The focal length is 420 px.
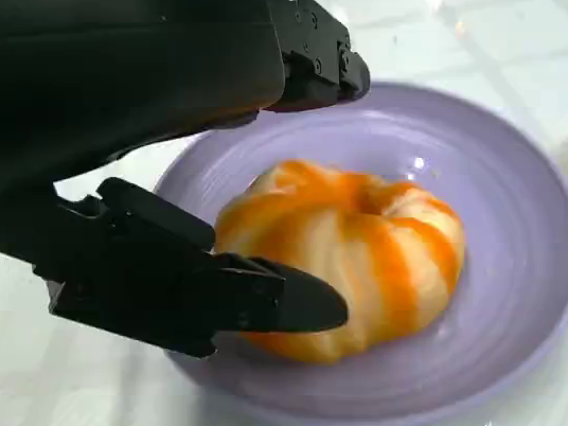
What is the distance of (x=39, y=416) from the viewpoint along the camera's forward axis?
0.17 meters

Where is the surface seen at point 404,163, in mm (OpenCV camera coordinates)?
(66, -27, 227)

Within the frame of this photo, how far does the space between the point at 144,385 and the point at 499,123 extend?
209 millimetres

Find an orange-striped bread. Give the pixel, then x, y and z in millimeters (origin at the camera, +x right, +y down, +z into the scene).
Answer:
(349, 255), at (23, 15, 145)

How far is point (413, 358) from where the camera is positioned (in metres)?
0.16

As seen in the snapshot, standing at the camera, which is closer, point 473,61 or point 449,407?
point 449,407

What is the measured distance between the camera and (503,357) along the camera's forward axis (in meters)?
0.14

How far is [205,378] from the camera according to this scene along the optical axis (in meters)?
0.15

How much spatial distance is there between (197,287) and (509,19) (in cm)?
33.5

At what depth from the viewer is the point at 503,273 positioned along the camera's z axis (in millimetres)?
174

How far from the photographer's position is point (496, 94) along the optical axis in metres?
0.26

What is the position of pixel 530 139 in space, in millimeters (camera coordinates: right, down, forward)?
(119, -36, 198)

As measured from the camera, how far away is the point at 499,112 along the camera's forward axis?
246 millimetres

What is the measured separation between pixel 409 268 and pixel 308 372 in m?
0.06

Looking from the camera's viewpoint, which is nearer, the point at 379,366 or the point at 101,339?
the point at 379,366

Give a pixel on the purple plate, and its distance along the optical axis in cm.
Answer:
(497,165), 20.6 cm

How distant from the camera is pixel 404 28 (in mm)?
329

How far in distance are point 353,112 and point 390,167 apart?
48 mm

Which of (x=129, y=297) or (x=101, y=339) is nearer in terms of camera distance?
(x=129, y=297)
